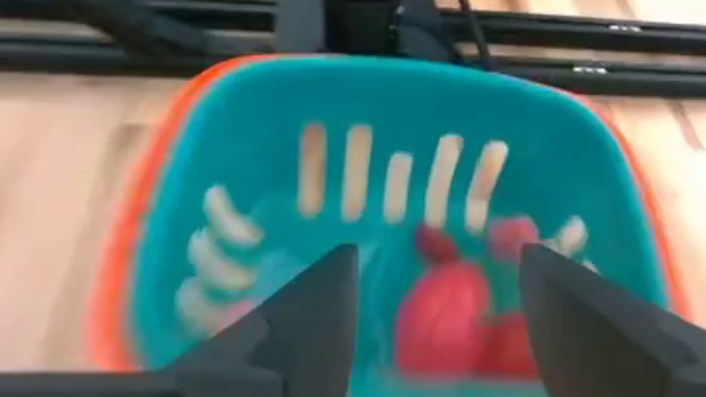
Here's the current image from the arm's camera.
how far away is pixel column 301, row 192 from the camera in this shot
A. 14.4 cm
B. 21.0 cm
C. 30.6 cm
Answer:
C
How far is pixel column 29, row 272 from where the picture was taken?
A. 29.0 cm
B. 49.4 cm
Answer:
A
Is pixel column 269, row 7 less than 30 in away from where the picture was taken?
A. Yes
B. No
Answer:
A
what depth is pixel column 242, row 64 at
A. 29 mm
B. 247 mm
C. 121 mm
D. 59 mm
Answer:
B
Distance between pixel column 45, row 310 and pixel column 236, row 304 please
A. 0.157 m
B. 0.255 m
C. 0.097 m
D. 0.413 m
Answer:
C
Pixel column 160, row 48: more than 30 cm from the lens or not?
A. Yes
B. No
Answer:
A
